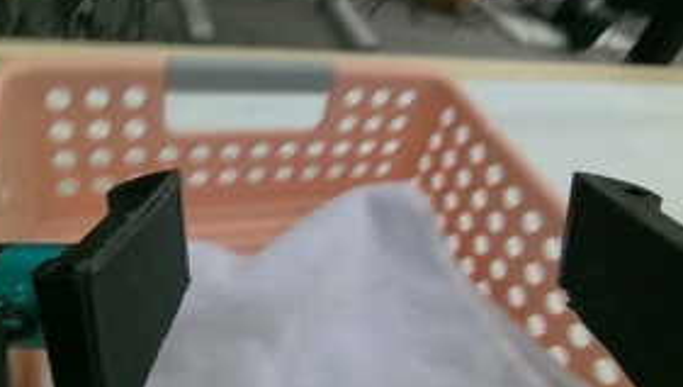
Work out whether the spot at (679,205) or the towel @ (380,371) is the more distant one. The spot at (679,205).
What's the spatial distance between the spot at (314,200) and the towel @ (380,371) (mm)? 107 mm.
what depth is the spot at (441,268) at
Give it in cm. 26.6 cm.
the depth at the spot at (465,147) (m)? 0.267 m.
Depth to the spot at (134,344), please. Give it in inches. 3.0 in.
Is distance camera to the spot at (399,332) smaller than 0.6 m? Yes.
